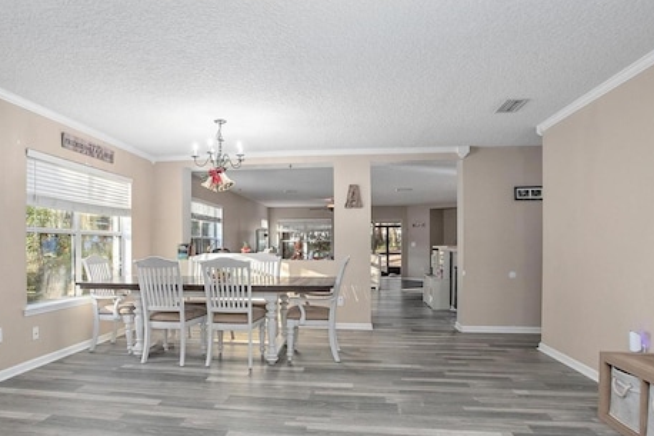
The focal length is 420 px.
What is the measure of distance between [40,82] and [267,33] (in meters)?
2.02

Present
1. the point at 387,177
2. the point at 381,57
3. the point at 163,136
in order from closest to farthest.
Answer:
the point at 381,57, the point at 163,136, the point at 387,177

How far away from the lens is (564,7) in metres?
2.51

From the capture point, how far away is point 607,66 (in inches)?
133

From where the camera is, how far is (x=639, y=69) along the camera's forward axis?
3340mm

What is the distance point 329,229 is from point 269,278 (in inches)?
401

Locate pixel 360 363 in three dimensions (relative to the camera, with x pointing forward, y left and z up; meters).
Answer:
(4.01, -0.32, -1.42)

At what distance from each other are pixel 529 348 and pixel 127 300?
4539mm

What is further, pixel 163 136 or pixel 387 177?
pixel 387 177

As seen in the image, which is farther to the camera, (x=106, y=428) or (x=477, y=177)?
(x=477, y=177)

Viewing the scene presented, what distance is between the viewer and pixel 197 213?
861 cm

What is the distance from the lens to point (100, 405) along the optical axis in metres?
2.76

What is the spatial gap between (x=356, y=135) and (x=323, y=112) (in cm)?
100

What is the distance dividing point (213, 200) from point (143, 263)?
5.56 metres

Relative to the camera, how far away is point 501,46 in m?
2.96

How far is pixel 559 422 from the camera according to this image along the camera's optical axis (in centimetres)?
275

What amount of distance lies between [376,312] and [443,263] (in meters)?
1.70

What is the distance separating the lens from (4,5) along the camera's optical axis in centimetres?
219

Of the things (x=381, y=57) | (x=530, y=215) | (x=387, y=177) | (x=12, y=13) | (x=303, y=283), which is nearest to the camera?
(x=12, y=13)

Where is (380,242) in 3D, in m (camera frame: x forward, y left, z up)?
(14.53, -1.78, -0.87)

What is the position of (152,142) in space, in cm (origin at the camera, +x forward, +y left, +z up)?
(519, 223, 95)

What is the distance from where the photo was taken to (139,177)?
18.6ft
